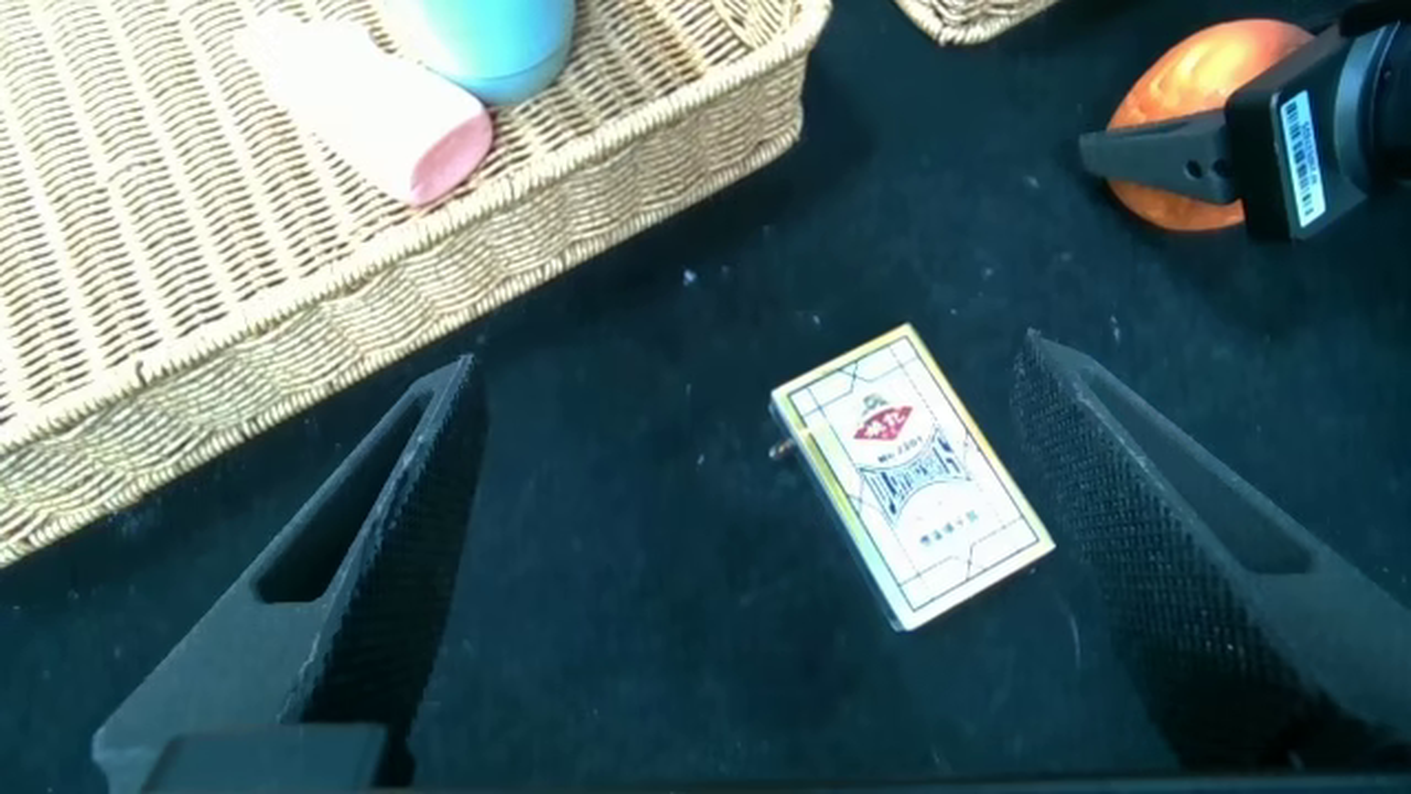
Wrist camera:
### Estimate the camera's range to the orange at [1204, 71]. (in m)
Depth: 0.257 m.

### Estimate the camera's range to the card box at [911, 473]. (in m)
Depth: 0.257 m.

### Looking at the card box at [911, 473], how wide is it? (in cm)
It's about 6.2 cm across.

